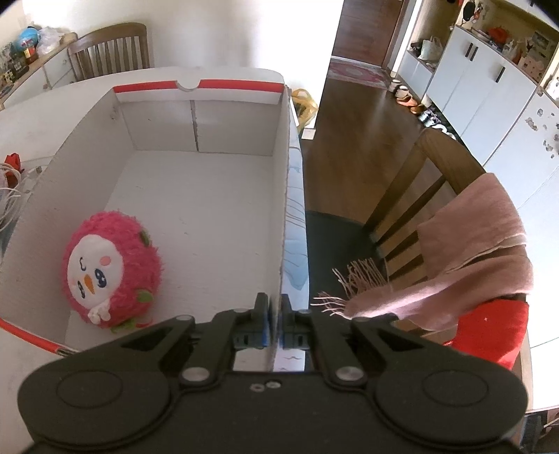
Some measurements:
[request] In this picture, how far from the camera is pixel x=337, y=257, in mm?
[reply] 643 mm
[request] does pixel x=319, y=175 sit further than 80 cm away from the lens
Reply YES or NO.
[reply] YES
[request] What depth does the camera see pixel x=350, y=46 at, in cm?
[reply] 227.4 cm
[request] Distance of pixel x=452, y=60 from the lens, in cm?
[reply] 141.7 cm
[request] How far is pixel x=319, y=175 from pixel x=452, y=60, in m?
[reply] 1.671 m
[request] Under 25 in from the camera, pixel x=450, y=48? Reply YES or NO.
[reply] NO
